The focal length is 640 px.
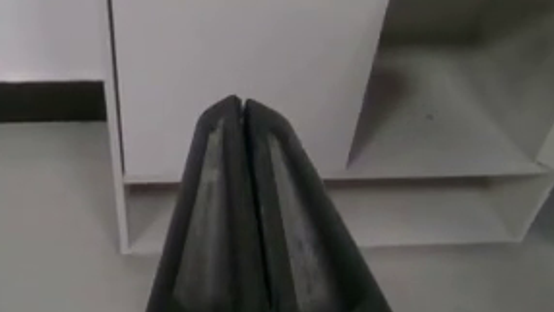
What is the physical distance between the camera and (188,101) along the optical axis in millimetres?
480

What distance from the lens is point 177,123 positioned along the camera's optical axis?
1.610 feet

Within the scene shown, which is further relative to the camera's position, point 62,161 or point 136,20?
point 62,161

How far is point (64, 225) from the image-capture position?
0.590 meters

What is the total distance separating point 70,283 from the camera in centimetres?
54.8

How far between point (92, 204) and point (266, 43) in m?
0.268

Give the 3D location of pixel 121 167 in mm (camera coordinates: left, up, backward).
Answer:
(128, -10, -503)

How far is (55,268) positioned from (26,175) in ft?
0.406

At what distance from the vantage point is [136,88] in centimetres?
46.3

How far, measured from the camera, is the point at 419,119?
62.3cm

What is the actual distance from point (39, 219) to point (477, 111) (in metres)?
0.439

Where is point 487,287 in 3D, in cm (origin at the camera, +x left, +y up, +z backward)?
(-19.2, -12.2, -61.7)

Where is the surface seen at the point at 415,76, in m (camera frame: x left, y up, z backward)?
(-0.138, 0.081, -0.669)

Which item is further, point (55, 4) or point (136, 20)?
point (55, 4)

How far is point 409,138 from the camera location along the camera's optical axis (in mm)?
603

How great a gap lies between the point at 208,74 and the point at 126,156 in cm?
9.9

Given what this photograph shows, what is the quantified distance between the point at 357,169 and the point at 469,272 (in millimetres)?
160

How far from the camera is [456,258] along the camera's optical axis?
63.6cm

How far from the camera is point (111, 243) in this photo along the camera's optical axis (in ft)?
1.922

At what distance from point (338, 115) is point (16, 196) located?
330 millimetres
